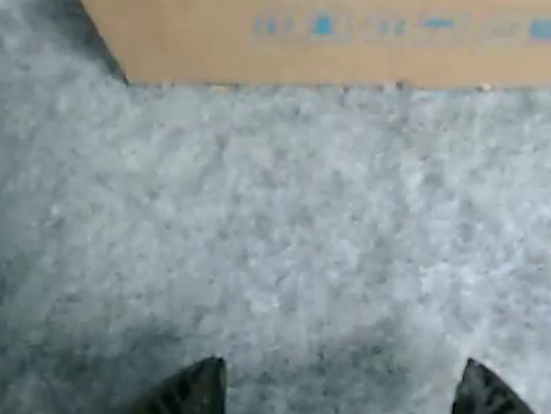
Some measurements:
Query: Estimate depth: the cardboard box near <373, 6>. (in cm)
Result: 12.0 centimetres.
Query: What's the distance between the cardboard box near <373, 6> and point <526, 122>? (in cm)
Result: 5.1 centimetres.
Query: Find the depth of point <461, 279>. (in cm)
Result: 13.8 centimetres.
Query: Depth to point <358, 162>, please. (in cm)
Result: 14.6 centimetres.
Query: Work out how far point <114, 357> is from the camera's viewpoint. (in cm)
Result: 13.6 centimetres.
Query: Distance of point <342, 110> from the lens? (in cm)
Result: 14.9 centimetres.
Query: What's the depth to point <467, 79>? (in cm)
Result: 14.6 centimetres.
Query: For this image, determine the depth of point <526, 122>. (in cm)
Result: 14.8 centimetres.
